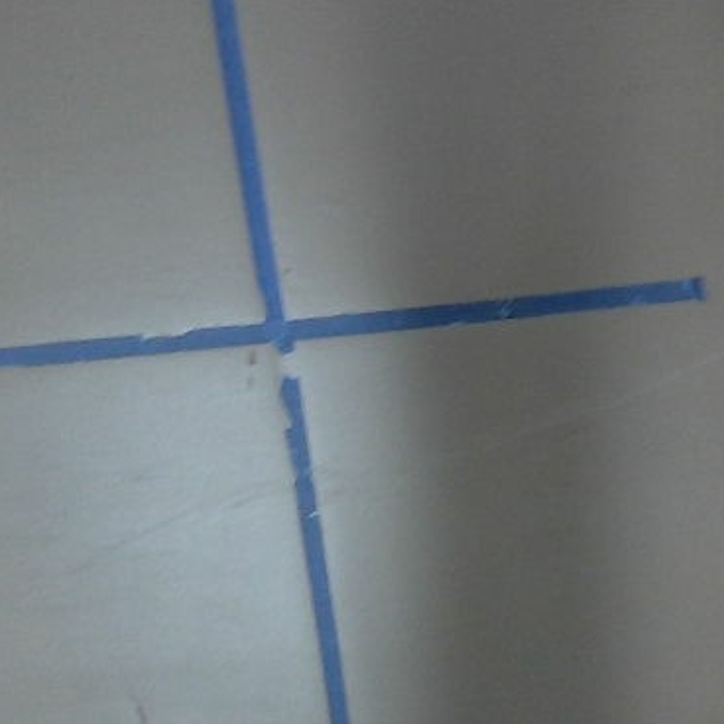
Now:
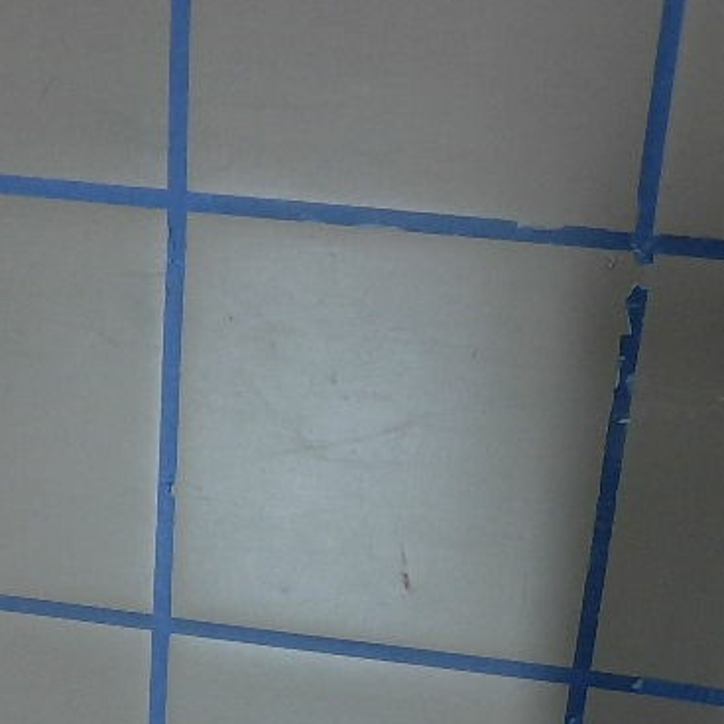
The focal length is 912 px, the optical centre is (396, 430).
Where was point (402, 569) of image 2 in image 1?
[131, 705]
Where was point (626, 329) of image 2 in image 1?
[288, 422]
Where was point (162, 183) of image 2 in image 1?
out of view
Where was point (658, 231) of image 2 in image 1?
[289, 317]
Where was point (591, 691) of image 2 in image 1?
out of view
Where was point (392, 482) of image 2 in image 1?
[94, 622]
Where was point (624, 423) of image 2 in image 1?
[315, 516]
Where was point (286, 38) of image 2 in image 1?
out of view
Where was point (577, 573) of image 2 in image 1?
[310, 673]
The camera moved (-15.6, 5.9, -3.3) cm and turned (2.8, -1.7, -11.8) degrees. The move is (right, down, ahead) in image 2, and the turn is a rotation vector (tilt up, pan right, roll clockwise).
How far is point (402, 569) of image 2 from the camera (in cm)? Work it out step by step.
Match in image 1: (131, 705)
Lens distortion: small
Without the rotation = (131, 705) rotated by (-2.8, 1.7, 11.8) degrees = (101, 693)
Parallax in x = 101 - 402 = -301 px
Pixels from centre = 101 - 396 = -295 px
Depth = (focal length * move right - pixels from centre * move ahead) / parallax = (912 * (-15.6) - (-295) * (-3.3)) / (-301) = (-14227.2 - 973.5) / (-301) = -15200.7 / (-301) = 50.5 cm
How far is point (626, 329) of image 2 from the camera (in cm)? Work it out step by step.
Match in image 1: (288, 422)
Lens distortion: small
Without the rotation = (288, 422) rotated by (-2.8, 1.7, 11.8) degrees = (314, 447)
Parallax in x = 314 - 626 = -312 px
Pixels from centre = 314 - 396 = -82 px
Depth = (focal length * move right - pixels from centre * move ahead) / parallax = (912 * (-15.6) - (-82) * (-3.3)) / (-312) = (-14227.2 - 270.6) / (-312) = -14497.8 / (-312) = 46.5 cm
